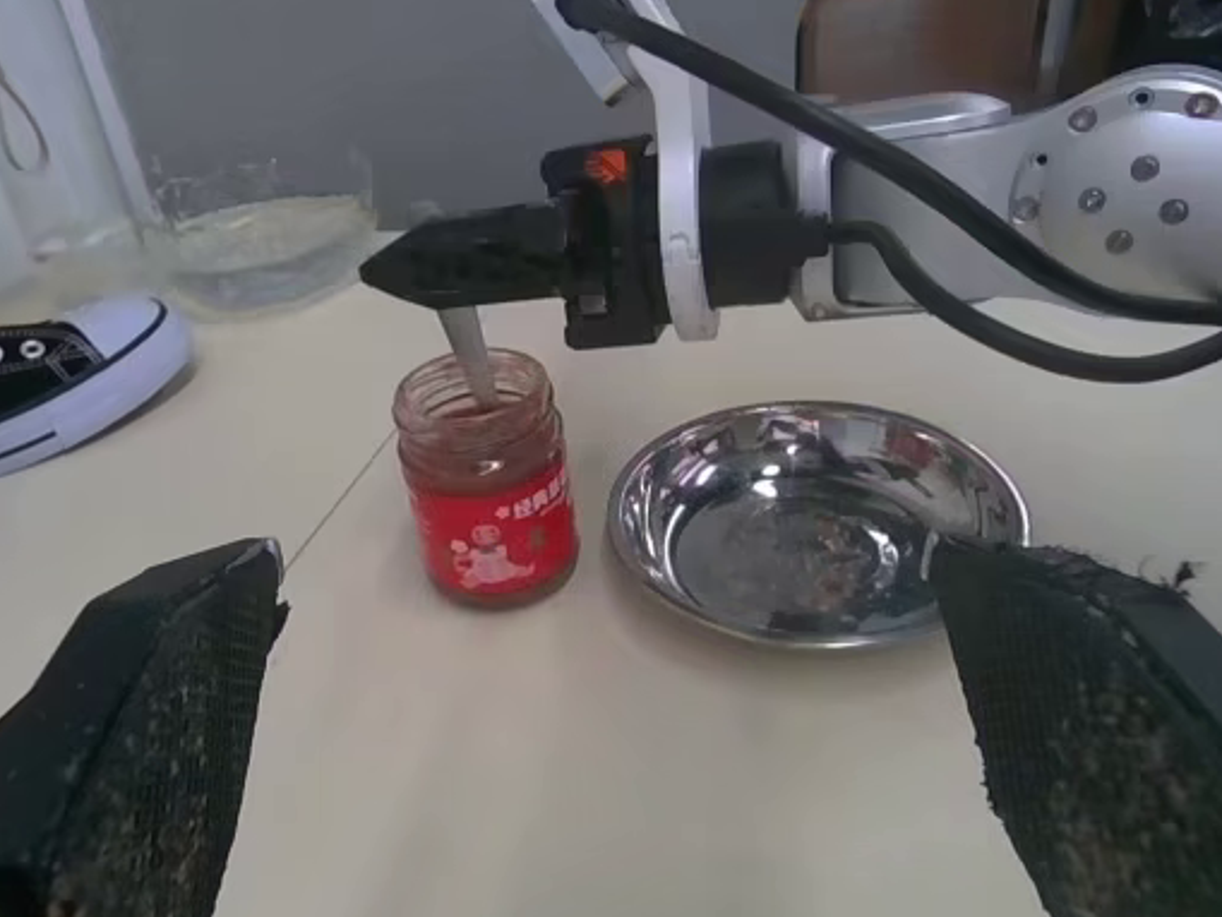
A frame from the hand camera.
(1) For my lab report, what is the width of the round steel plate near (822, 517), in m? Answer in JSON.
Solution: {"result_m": 0.136}
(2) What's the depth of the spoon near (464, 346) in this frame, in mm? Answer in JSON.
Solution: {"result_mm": 303}
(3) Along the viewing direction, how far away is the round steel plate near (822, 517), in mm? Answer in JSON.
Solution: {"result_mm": 344}
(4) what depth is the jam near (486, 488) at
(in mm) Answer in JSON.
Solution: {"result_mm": 299}
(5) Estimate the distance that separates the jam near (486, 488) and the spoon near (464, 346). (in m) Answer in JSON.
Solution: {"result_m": 0.046}
